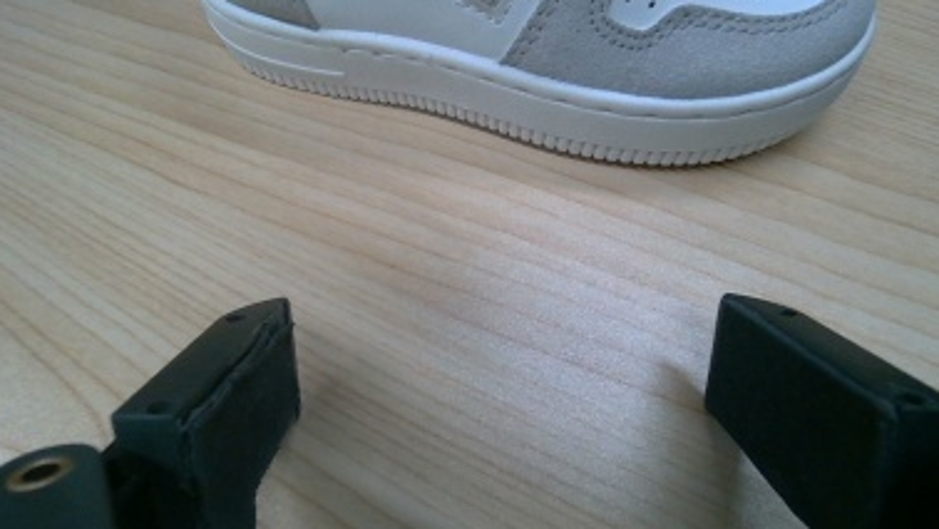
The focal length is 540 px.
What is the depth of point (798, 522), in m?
0.10
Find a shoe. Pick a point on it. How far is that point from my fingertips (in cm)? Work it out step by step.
Where the fingertips would meet: at (501, 329), depth ≈ 11.2 cm
Shoe: at (669, 78), depth ≈ 11.3 cm
Forward = object depth - fingertip depth = 11.3 - 11.2 = 0.1 cm
Right of the fingertips ≈ 3.6 cm
Down from the fingertips ≈ -5.3 cm
Distance = √(forward² + right² + down²) = √(0.1² + 3.6² + (-5.3)²) = 6.4 cm
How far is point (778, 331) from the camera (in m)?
0.07
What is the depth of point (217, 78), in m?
0.15
